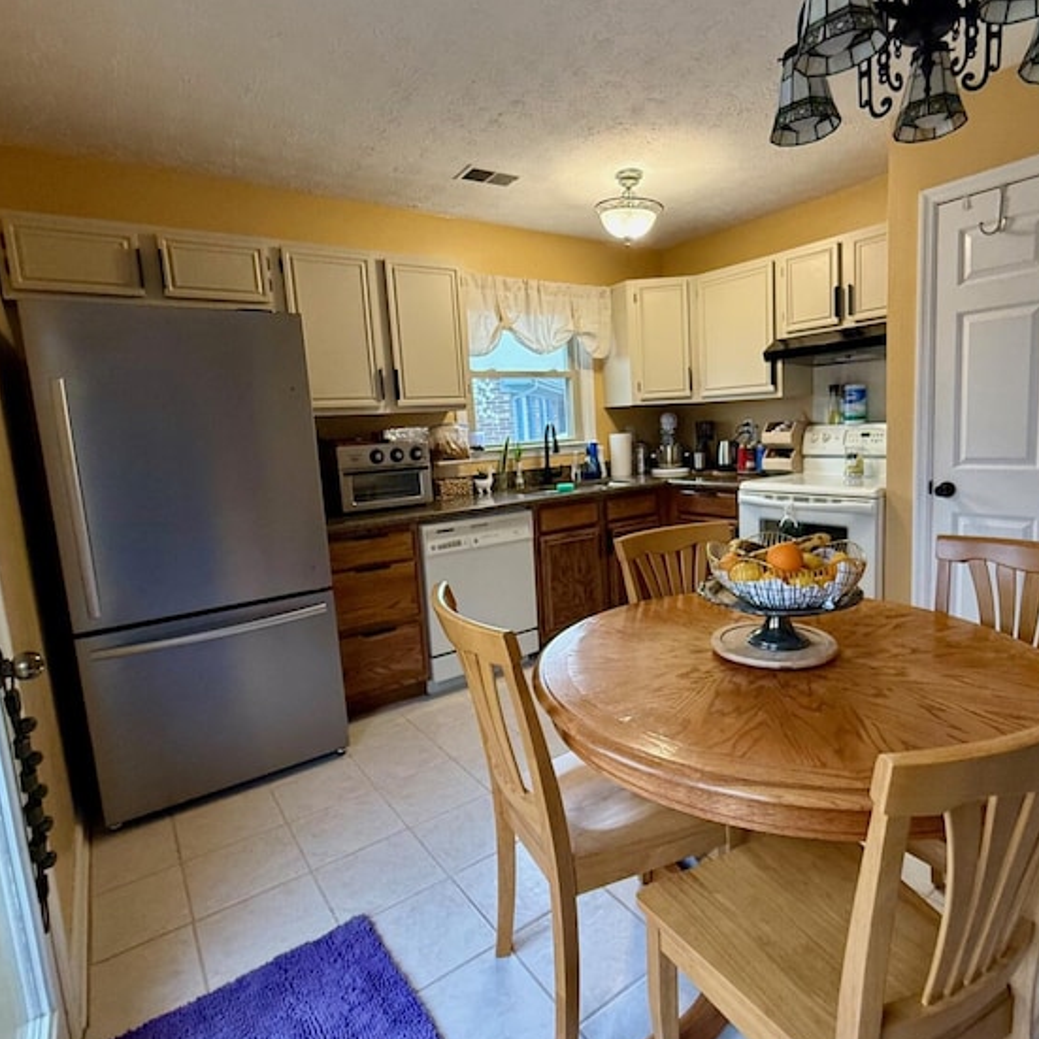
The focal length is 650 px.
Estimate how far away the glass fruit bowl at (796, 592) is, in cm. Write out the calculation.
Endpoints: (709, 568), (865, 568)
True span ≈ 32.8 cm
Apparent span = 865 - 709 = 156 px
Distance from the camera = focal length * true span / apparent span = 650 * 32.8 / 156 = 136.7 cm
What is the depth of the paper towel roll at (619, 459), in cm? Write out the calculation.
Endpoints: (620, 432), (622, 481)
True span ≈ 33.4 cm
Apparent span = sqrt((622 - 620)^2 + (481 - 432)^2) = 49 px
Distance from the camera = focal length * true span / apparent span = 650 * 33.4 / 49 = 443.1 cm
